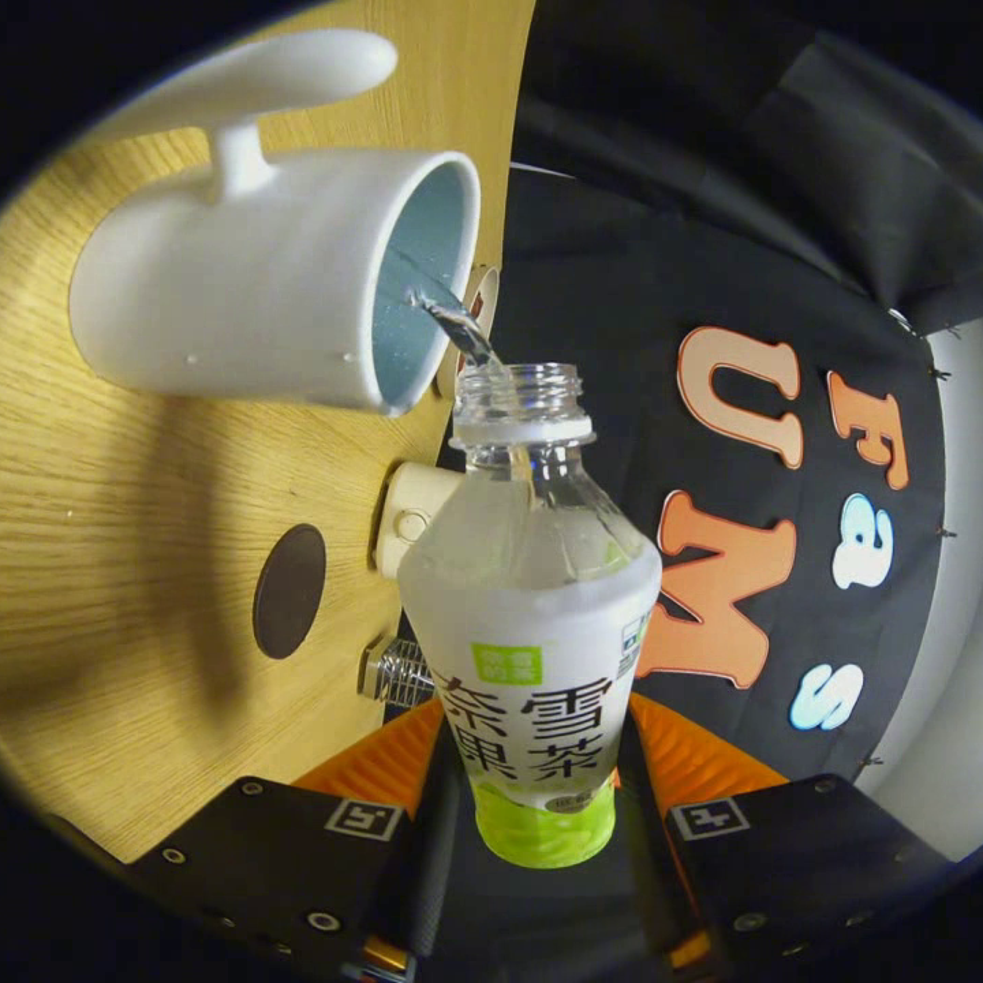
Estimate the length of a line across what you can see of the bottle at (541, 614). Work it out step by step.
Physical span ≈ 5.2 cm
Edges: (401, 588), (644, 634)
Apparent span = √((644 − 401)² + (634 − 588)²) = 247 px
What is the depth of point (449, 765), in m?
0.10
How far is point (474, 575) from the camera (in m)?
0.08
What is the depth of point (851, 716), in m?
0.77
